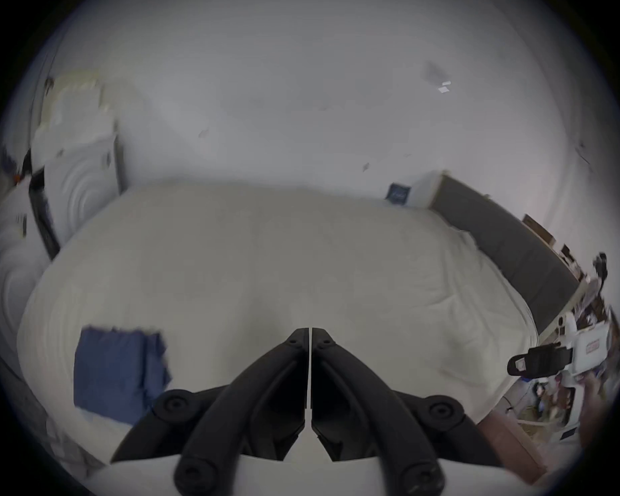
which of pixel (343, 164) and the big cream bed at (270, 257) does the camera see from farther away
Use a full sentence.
In terms of distance to the camera, between pixel (343, 164) and the big cream bed at (270, 257) the larger belongs to pixel (343, 164).
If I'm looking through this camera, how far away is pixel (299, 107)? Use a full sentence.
Judging by eye, pixel (299, 107) is 83.0 centimetres from the camera.
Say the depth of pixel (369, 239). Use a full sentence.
Measured from the camera, pixel (369, 239) is 70.5 centimetres away.
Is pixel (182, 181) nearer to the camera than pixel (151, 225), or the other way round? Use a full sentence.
Looking at pixel (151, 225) and pixel (182, 181), what sits nearer the lens is pixel (151, 225).
